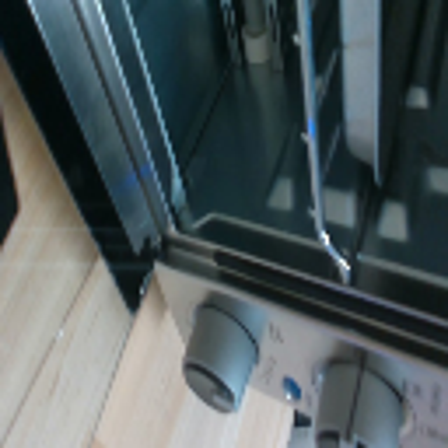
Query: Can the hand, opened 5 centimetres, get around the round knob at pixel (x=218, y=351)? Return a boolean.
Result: true
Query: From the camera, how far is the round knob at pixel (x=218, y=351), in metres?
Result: 0.189 metres
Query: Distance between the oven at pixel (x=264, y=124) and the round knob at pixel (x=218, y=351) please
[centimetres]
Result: 8.4 centimetres
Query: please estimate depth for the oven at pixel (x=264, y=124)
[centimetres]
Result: 20.9 centimetres
